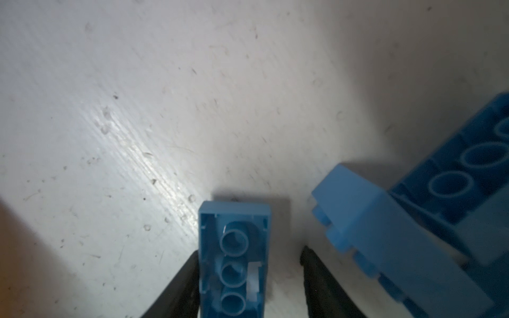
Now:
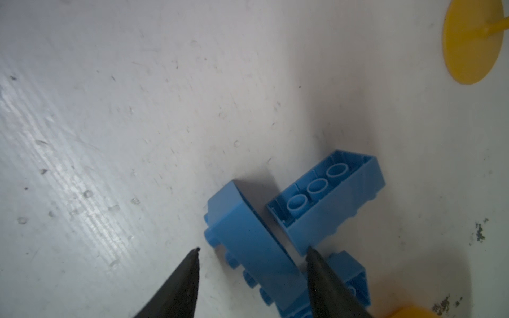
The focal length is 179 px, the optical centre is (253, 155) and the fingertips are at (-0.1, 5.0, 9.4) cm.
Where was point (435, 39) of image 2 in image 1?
out of view
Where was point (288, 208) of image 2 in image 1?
[434, 194]
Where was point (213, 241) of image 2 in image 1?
[343, 245]
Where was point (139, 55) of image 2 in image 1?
[214, 36]
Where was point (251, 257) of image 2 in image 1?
[402, 265]
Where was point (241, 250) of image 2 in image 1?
[388, 257]
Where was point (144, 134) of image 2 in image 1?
[233, 127]
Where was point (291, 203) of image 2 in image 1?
[437, 186]
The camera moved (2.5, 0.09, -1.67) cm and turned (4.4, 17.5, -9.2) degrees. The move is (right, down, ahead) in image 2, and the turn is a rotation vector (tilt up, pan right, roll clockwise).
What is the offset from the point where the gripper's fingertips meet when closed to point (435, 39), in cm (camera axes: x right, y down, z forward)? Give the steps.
Match in image 1: out of view, so can't triangulate
Depth by eye ≈ 13.9 cm
Right of the camera ≈ 14.2 cm
Down from the camera ≈ -8.5 cm
From the fingertips = (right, down, depth) - fingertips = (14.2, -8.5, 13.9) - (-0.1, 5.0, 9.4) = (14.3, -13.5, 4.5) cm
Would closing now pinch that exact spot? no
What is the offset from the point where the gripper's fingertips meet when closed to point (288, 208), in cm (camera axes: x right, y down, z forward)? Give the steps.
Match in image 1: (434, 194)
Lens distortion: small
Without the rotation = (434, 194) rotated by (-4.4, -17.5, 9.2) degrees = (343, 219)
Shift in x = 343 - 288 = 55 px
Pixels from centre = 343 - 253 = 90 px
Depth = (focal length * move right - pixels from centre * move ahead) / shift = (179 * 2.5 - 90 * (-1.67)) / 55 = (447.5 - (-150.3)) / 55 = 597.8 / 55 = 10.9 cm
Right of the camera ≈ 2.1 cm
Down from the camera ≈ 3.0 cm
From the fingertips = (right, down, depth) - fingertips = (2.1, 3.0, 10.9) - (-0.1, 5.0, 9.4) = (2.2, -2.0, 1.5) cm
Would closing now pinch that exact spot? no
